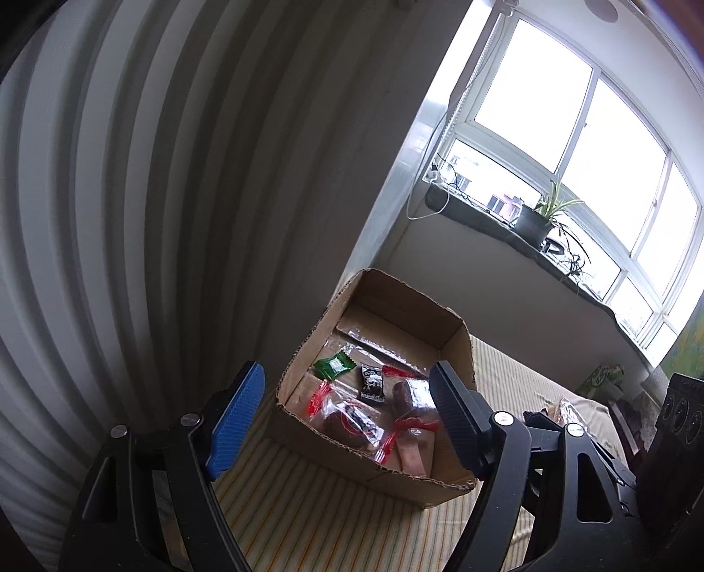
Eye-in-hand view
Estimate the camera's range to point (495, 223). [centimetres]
Depth: 73.5 centimeters.
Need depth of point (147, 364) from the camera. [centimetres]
I'd say 22.6 centimeters.
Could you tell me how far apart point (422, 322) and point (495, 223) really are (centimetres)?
The distance is about 56.7 centimeters.
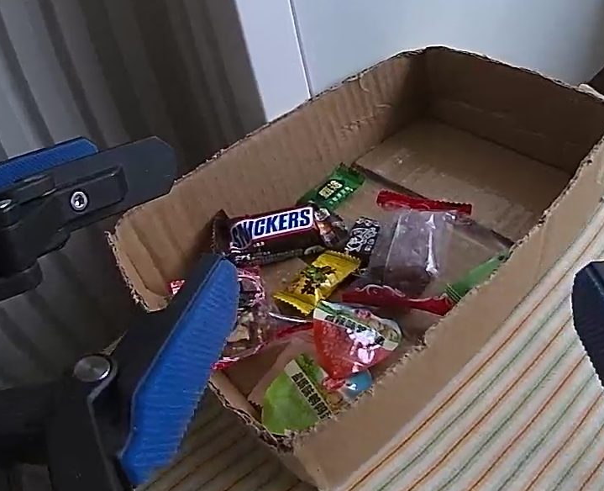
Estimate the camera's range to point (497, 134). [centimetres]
Depth: 33.5 centimeters.
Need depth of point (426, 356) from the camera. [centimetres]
I'd say 18.8 centimeters.
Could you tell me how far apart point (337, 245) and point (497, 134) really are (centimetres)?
The distance is about 14.2 centimeters.
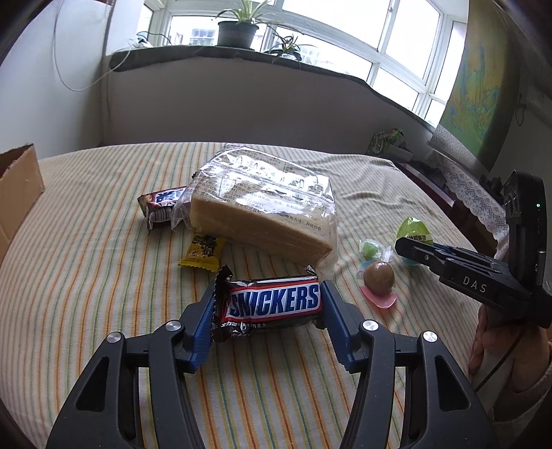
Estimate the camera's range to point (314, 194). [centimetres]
Depth: 16.1 centimeters.
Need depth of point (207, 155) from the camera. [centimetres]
I'd say 25.9 centimeters.
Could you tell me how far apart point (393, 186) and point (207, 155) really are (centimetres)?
The distance is about 31.3 centimeters.
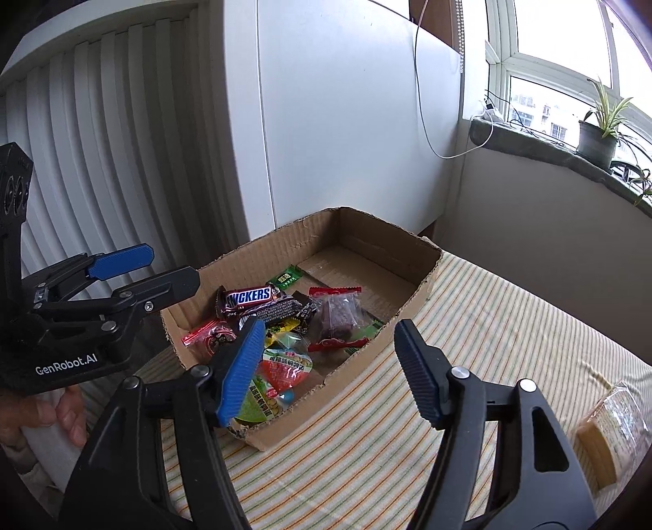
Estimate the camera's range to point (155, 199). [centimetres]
Depth: 28.3 centimeters.
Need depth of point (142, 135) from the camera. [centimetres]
I'd say 22.9 centimeters.
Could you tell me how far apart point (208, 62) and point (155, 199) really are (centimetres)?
The distance is about 19.9 centimeters.
